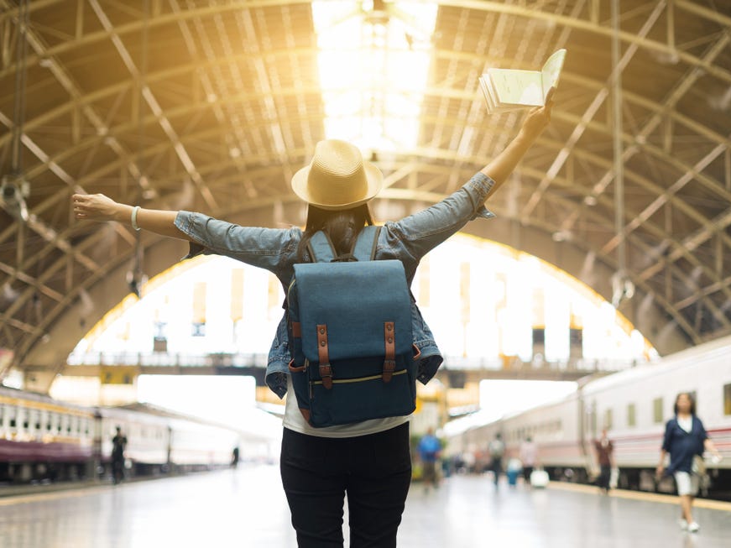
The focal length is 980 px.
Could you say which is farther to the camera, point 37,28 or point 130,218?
point 37,28

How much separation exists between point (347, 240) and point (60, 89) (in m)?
31.4

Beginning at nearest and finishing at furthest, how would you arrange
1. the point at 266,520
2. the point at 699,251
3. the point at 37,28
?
the point at 266,520
the point at 37,28
the point at 699,251

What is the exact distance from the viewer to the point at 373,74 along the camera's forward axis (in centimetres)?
3312

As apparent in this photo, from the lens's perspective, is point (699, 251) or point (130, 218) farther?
point (699, 251)

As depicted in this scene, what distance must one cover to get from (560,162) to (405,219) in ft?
126

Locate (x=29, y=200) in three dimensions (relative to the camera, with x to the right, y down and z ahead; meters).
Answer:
(-13.31, -2.90, 39.01)

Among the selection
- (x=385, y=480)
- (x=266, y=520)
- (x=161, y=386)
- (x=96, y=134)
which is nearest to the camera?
(x=385, y=480)

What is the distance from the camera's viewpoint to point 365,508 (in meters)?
2.96

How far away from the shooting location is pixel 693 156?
3653cm

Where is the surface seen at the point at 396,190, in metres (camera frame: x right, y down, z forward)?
(1.45, -3.88, 45.90)

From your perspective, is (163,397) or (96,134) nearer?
(96,134)

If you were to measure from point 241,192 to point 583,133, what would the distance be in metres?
16.7

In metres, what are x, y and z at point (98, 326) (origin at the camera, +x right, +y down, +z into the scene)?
(-13.18, 2.57, 48.57)

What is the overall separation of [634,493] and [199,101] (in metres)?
19.8

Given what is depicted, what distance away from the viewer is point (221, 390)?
5433 centimetres

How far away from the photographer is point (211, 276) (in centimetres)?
4973

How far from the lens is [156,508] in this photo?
1400cm

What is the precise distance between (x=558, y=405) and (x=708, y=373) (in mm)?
14753

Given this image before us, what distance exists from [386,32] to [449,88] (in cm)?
522

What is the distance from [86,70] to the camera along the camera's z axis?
3186cm

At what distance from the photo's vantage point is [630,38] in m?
28.6

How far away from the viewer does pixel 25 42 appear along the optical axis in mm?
23483
